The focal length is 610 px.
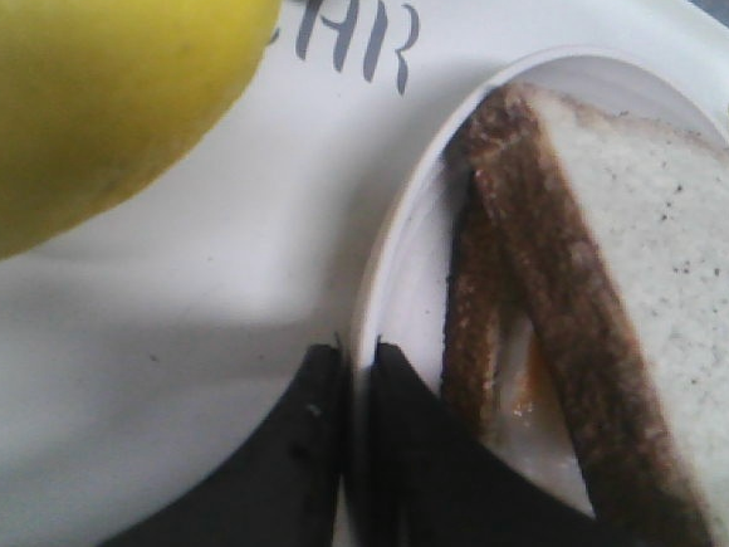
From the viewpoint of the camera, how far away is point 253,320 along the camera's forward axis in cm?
13.8

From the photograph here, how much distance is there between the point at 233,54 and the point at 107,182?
26 mm

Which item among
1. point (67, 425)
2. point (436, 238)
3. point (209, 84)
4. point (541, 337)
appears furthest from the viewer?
point (436, 238)

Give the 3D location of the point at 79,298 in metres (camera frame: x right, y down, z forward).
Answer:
(-0.054, 0.005, 0.117)

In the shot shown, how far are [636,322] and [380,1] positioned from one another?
0.382ft

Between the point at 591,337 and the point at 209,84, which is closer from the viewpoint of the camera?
the point at 209,84

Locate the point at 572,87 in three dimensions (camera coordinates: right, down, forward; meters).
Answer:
(0.061, -0.055, 0.182)

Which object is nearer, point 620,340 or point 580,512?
point 580,512

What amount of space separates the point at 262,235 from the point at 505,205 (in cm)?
5.6

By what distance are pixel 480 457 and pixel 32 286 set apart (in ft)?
0.28

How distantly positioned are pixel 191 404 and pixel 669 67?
0.27 m

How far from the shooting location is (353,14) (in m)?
0.17

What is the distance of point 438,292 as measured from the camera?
16.2cm

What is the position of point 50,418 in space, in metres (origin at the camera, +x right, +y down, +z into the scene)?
(-0.056, 0.026, 0.111)

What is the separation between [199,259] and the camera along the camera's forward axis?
0.13 meters

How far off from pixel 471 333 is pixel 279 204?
0.187ft

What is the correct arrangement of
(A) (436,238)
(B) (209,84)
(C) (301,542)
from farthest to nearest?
(A) (436,238) > (B) (209,84) > (C) (301,542)

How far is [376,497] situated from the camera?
0.10 m

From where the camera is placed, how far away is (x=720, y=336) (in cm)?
14.2

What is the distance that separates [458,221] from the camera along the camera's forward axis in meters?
0.17

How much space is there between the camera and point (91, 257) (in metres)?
0.12

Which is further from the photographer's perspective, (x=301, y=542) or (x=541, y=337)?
(x=541, y=337)

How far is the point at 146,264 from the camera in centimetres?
12.6
